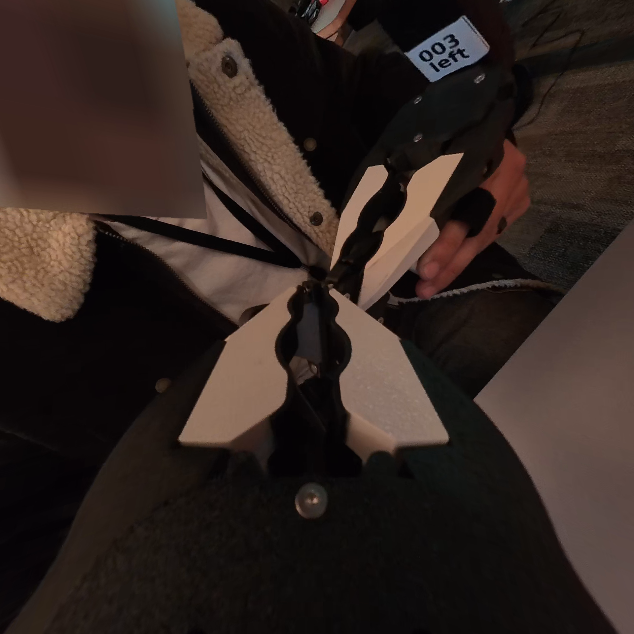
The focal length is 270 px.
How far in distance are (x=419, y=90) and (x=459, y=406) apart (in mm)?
353

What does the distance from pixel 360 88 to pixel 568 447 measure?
428 mm

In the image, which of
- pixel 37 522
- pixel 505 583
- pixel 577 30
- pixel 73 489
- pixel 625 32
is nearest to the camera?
pixel 505 583

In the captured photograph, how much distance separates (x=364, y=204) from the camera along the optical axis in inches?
7.17

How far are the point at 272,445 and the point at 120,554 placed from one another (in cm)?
3.5

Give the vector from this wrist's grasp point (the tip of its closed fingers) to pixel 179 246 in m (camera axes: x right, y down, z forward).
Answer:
(-0.146, -0.061, 0.132)

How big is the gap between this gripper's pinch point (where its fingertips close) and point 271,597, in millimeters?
127

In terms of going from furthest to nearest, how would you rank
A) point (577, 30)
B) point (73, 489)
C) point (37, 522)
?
1. point (577, 30)
2. point (73, 489)
3. point (37, 522)

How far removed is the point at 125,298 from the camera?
26.5cm

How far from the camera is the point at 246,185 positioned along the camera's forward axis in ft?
0.886

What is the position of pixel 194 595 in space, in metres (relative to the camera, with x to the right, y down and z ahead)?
(-0.018, 0.041, 0.039)

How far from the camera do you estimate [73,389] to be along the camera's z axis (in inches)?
9.27

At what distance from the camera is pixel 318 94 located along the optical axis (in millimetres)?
281

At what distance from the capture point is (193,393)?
76 mm

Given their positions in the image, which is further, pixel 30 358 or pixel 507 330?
pixel 507 330

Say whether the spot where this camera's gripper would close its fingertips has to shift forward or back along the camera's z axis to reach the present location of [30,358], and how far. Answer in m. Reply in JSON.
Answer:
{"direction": "forward", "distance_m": 0.069}

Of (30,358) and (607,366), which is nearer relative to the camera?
(30,358)

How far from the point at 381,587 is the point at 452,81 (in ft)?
0.784

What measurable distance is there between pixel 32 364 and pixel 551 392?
0.476 meters

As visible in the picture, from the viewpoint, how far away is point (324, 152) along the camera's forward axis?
0.969ft

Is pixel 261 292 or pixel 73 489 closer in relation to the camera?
pixel 73 489

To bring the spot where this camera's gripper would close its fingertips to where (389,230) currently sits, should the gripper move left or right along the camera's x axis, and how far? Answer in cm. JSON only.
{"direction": "right", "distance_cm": 4.3}

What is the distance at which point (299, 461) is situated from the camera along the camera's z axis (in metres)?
0.385

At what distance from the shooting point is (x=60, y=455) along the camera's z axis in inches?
9.15

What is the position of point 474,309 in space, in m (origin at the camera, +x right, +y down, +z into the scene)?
(0.218, -0.011, 0.368)

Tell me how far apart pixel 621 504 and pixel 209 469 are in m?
0.333

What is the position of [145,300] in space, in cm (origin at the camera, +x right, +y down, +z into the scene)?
(-17.7, -1.7, 27.5)
